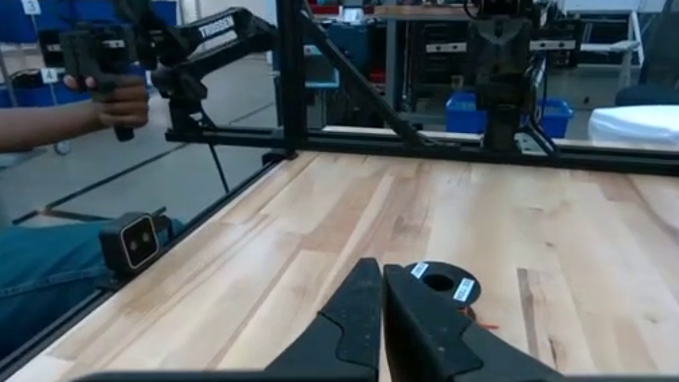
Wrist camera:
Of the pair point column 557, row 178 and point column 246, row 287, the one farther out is point column 557, row 178.
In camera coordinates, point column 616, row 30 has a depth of 424.9 centimetres.
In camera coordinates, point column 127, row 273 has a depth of 41.7 centimetres.
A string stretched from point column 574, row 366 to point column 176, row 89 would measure 78.2 centimetres.
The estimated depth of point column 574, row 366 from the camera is 31.0 centimetres.
